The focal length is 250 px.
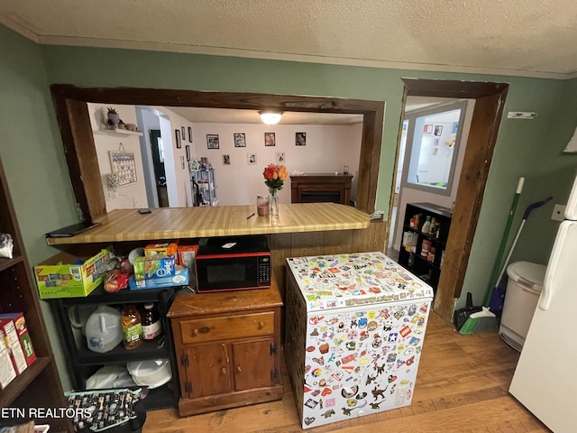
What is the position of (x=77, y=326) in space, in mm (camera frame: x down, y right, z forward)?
(638, -1226, 1445)

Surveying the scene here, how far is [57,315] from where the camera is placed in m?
1.34

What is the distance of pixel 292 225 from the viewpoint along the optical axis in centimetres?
147

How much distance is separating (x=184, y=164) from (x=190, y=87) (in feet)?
10.5

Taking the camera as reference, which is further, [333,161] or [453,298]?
[333,161]

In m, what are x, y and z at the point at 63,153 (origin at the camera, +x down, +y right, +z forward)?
(-0.34, -1.22, 1.35)

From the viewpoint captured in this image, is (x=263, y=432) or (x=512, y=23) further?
(x=263, y=432)

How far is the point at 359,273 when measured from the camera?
1.52 metres

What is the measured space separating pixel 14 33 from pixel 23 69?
0.14 meters

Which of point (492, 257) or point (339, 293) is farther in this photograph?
point (492, 257)

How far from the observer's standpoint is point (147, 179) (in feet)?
13.0

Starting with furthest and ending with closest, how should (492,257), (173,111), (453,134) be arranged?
(173,111), (453,134), (492,257)

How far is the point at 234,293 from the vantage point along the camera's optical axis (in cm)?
147

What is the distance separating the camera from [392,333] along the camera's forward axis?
4.52 ft

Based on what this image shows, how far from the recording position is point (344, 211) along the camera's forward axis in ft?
5.87

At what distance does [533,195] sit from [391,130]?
4.66 ft

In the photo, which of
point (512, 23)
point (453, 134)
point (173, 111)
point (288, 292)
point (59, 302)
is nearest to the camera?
point (512, 23)

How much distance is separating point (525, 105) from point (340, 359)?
7.17 feet

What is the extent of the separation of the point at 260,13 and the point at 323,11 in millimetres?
255

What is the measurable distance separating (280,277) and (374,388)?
0.89 meters

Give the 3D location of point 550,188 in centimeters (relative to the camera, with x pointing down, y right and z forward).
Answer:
(-22, 206, 195)

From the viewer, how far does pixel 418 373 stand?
180 centimetres

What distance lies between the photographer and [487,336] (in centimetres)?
217
